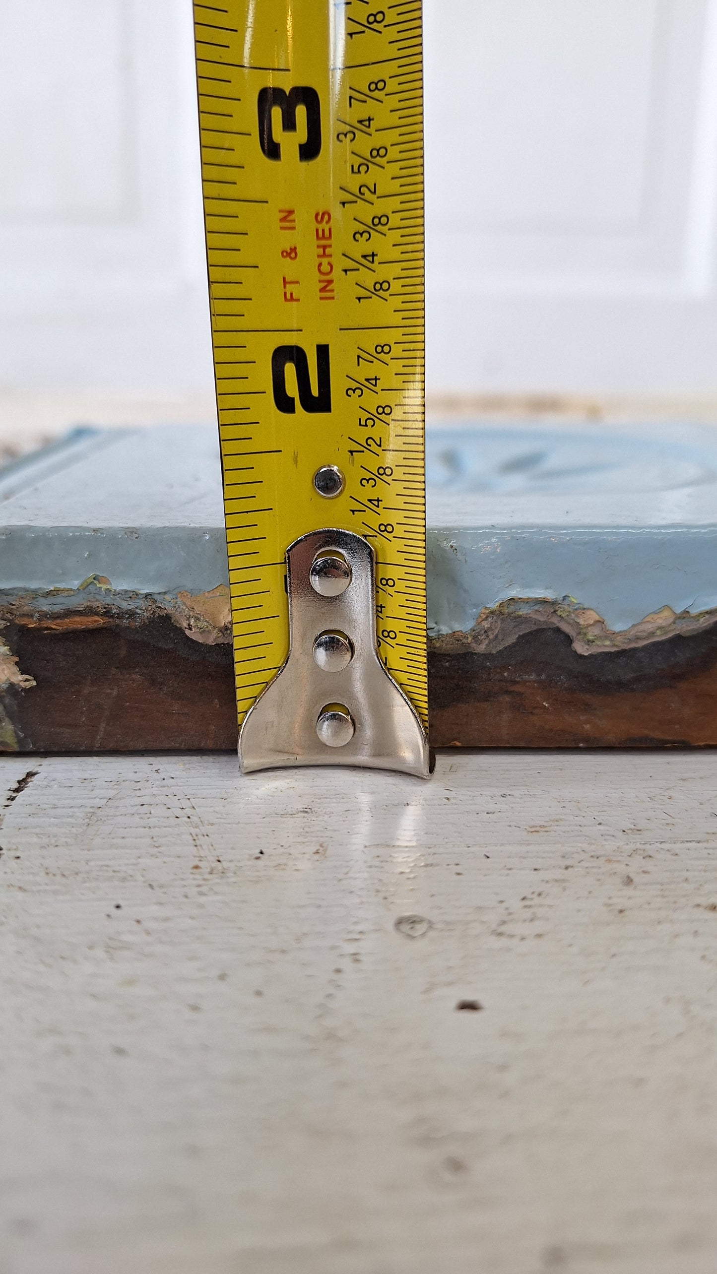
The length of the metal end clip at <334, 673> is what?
2.7cm
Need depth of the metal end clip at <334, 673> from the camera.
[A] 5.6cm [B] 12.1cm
B
